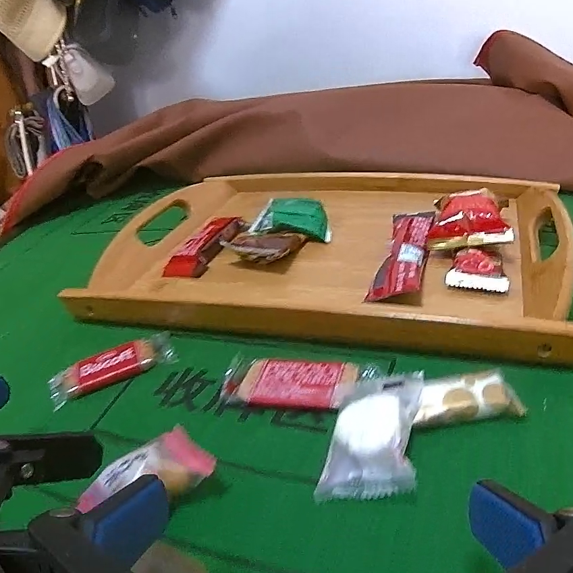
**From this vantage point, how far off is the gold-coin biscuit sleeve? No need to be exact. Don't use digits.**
ten inches

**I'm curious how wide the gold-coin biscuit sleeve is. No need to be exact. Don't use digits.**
one inch

